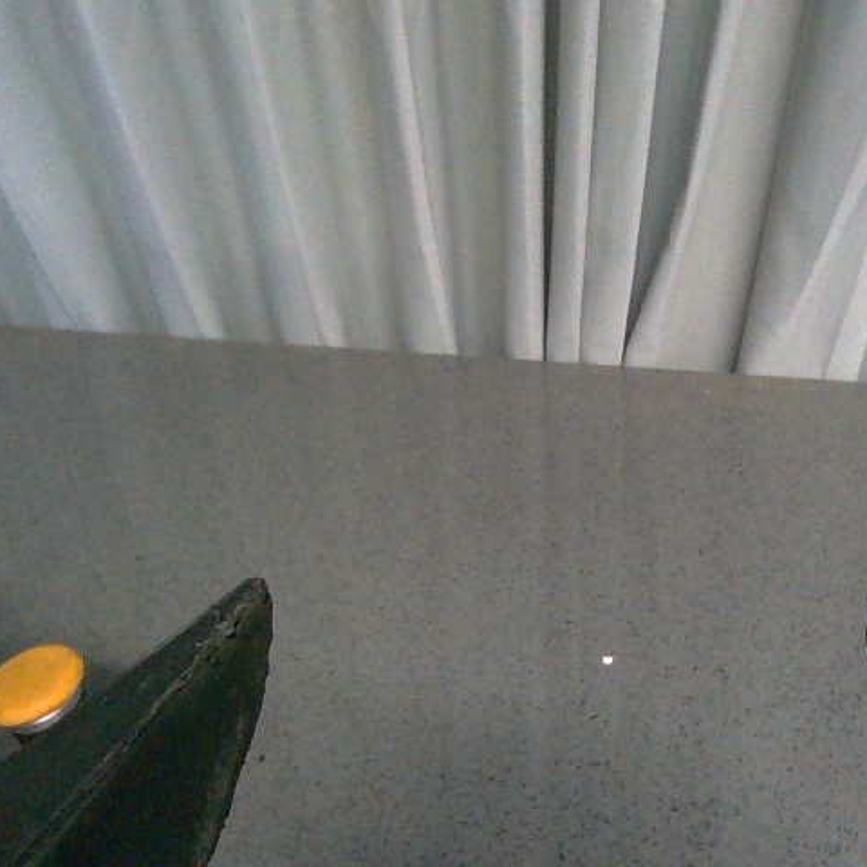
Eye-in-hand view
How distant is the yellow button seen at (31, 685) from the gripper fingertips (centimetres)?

around 28.8cm

